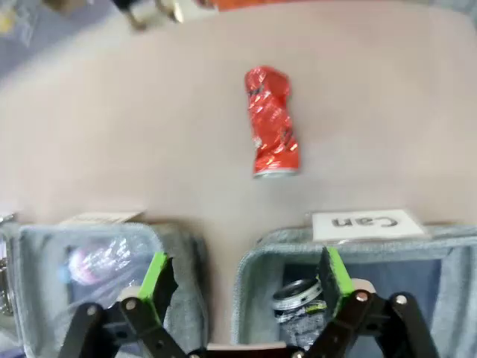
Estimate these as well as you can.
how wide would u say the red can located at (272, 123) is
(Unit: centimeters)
4.5 cm
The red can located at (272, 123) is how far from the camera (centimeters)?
28.2 cm
